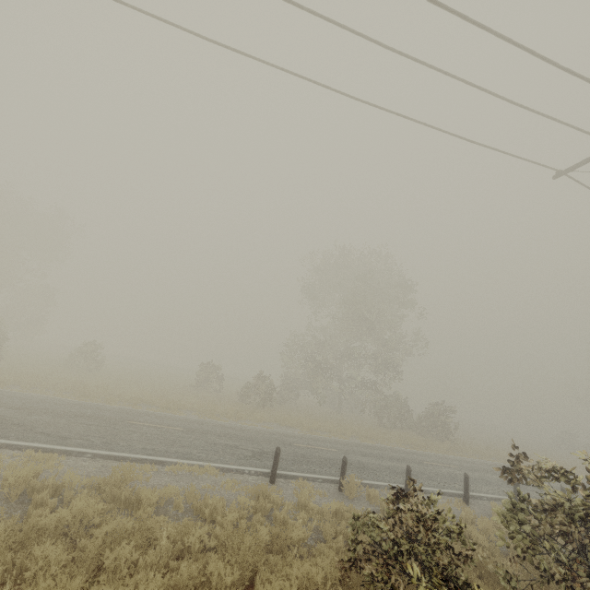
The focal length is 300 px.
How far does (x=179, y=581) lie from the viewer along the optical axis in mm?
4566

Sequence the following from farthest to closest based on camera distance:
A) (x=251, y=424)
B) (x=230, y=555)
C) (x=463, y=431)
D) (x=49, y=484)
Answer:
(x=463, y=431)
(x=251, y=424)
(x=49, y=484)
(x=230, y=555)

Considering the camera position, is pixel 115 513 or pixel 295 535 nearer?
pixel 115 513

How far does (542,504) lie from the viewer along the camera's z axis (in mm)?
5941

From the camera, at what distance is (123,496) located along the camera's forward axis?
20.9ft

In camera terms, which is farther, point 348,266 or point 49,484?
point 348,266

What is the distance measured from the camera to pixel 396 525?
200 inches

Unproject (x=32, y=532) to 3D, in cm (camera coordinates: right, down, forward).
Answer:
(-425, 384, 478)

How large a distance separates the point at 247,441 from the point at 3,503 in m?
8.42

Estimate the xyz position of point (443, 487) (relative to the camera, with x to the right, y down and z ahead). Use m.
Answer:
(6.19, 8.00, 12.27)

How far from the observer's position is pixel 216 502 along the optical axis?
266 inches

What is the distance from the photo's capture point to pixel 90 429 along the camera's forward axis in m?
10.5

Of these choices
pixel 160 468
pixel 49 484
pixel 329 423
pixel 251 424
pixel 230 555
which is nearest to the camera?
pixel 230 555

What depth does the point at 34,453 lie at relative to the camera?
8.00 meters

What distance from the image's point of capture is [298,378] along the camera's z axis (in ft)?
109

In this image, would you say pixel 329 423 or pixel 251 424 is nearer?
pixel 251 424

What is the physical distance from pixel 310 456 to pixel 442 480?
6.03m

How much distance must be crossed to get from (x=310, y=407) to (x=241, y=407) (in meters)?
11.7

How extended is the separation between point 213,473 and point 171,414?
8.05 metres

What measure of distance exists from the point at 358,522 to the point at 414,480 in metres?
1.34
